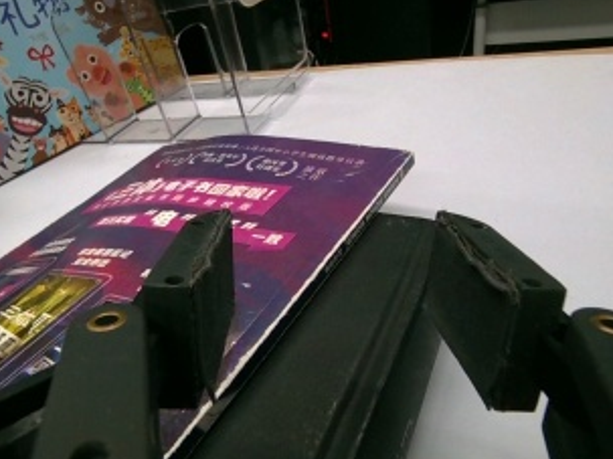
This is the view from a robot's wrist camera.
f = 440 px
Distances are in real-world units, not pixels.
[INFO] the spot at [274, 332] / the spot at [458, 381] distance: 7cm
[INFO] closest between the spot at [274, 332] and the spot at [557, 106]: the spot at [274, 332]
[INFO] the spot at [413, 364] distance from the spot at [460, 391]: 3cm
[INFO] the spot at [460, 391] range from camera: 16cm
[INFO] the spot at [413, 364] distance from viewpoint: 13cm
[INFO] depth at the spot at [27, 401]: 7cm
[INFO] camera-nearest of the spot at [458, 381] and the spot at [583, 229]: the spot at [458, 381]
